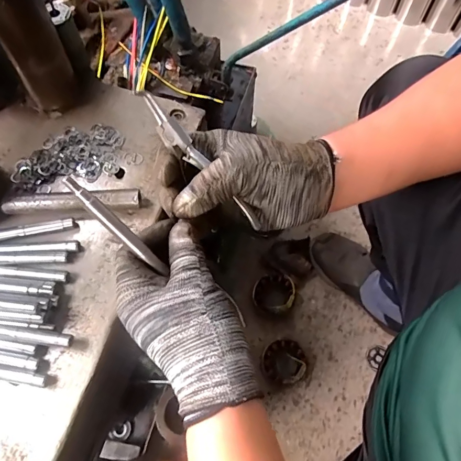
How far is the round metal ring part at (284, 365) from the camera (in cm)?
75.9
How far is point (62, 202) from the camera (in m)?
0.401
